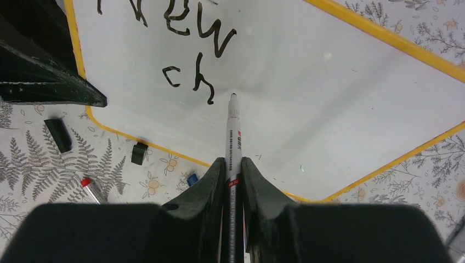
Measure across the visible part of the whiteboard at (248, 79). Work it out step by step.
Actual size: about 28.7 cm
Opposite edges: (76, 18), (423, 142)
Apparent size = sqrt((423 - 76)^2 + (142 - 18)^2) = 368 px
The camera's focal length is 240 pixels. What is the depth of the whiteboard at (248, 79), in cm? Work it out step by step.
Distance from the camera = focal length * actual size / apparent size = 240 * 28.7 / 368 = 18.7 cm
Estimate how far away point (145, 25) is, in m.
0.162
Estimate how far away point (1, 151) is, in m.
0.270
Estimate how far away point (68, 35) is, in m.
0.209
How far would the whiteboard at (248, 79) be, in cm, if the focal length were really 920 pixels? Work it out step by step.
Distance from the camera = focal length * actual size / apparent size = 920 * 28.7 / 368 = 71.8 cm
